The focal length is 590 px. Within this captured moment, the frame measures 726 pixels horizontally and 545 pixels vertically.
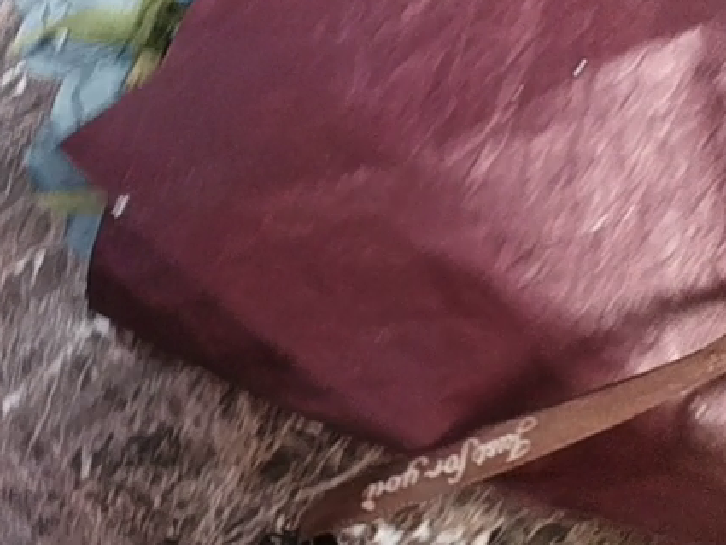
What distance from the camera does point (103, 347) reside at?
7.92 inches

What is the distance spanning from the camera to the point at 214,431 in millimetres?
191

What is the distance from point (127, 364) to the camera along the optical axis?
19.9cm

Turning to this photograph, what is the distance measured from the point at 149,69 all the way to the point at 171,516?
0.146 m

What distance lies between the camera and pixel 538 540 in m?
0.179

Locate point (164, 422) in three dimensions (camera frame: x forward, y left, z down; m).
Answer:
(0.191, 0.068, 0.053)

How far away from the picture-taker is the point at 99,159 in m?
0.154

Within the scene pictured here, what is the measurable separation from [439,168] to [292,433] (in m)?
0.110

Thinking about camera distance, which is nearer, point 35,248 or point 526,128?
point 526,128

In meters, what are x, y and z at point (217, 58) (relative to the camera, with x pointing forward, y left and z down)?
(0.141, 0.037, -0.055)

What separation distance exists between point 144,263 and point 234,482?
79mm

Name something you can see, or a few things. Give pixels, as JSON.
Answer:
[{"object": "ribbon", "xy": [556, 429]}]

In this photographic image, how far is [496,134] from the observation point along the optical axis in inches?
4.89

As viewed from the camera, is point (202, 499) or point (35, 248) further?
point (35, 248)

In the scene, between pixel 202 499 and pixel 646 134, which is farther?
pixel 202 499

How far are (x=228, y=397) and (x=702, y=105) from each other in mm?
172

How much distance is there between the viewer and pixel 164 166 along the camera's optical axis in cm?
14.7

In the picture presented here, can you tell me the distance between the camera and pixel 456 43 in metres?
0.128
